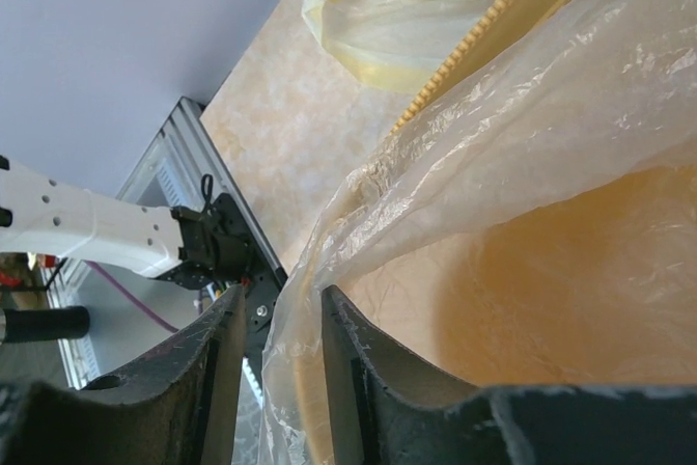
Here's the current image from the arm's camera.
How much reach is still needed along the approach axis to get level with the trash bag at (x=522, y=238)?

7.2 cm in the pointing direction.

how far sideways is the trash bag at (x=522, y=238) from the tool tip

From here, 12.7 cm right.

